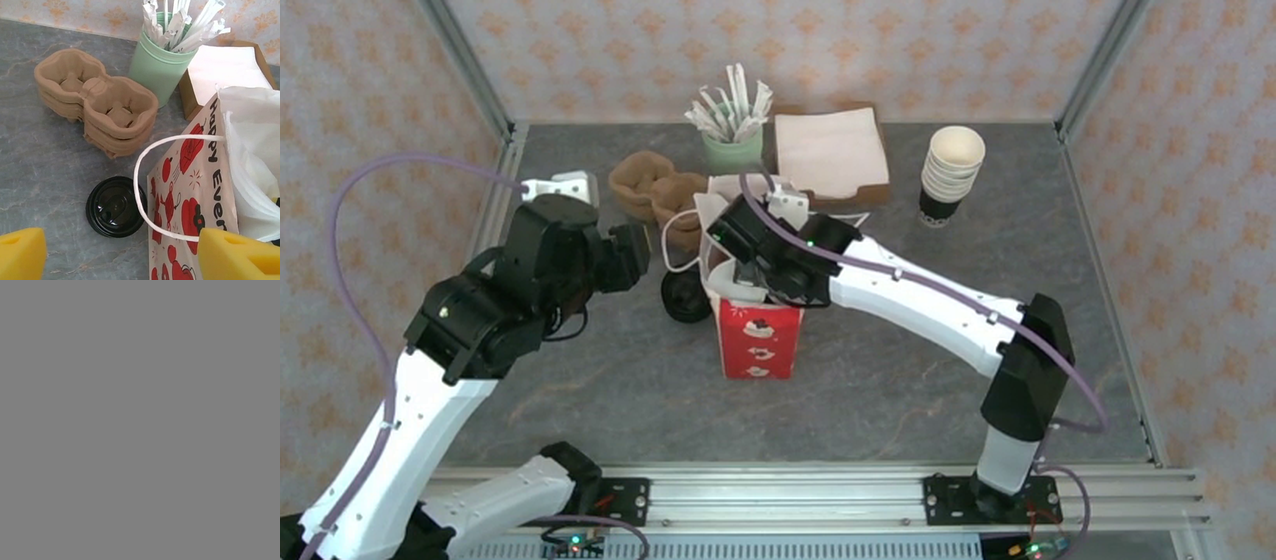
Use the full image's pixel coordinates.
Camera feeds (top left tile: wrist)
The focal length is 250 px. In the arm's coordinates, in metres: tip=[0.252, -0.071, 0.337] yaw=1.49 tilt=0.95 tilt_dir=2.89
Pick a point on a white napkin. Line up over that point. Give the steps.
White napkin: at (275, 147)
Where the gripper would land: (74, 268)
Gap right in the image ≈ 0.211 m
Gap up in the image ≈ 0.121 m
Image right, in the arm's axes = (cos(yaw), sin(yaw)) = (cos(1.49), sin(1.49)) = (0.081, 0.997)
Image up, in the arm's axes = (-sin(yaw), cos(yaw)) = (-0.997, 0.081)
Move = gap right × image right + gap up × image up = 0.211 × (0.081, 0.997) + 0.121 × (-0.997, 0.081) = (-0.104, 0.220) m
Target = tip + move = (0.252, -0.071) + (-0.104, 0.220) = (0.148, 0.149) m
Length of the move = √((-0.104)² + 0.220²) = 0.243 m
Lined up to begin with (within 0.02 m)? 0.243 ≥ 0.02, so no
